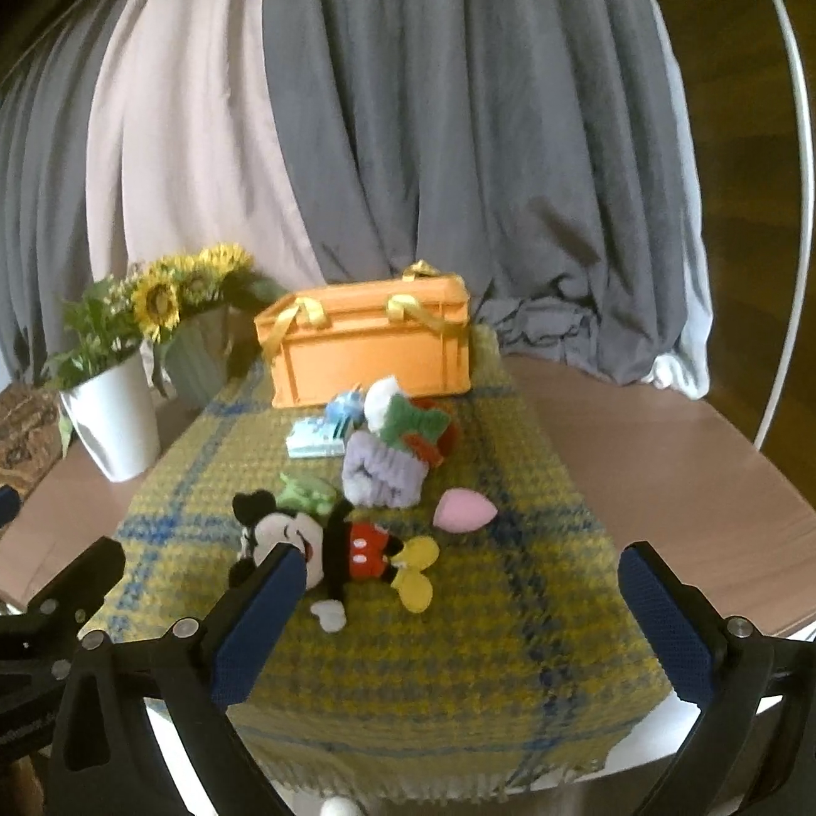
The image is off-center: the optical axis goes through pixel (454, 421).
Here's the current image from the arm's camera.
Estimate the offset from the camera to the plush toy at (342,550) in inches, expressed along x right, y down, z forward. (-3.4, 3.4, 10.3)
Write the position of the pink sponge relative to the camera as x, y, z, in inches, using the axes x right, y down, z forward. (0.1, 2.5, 12.2)
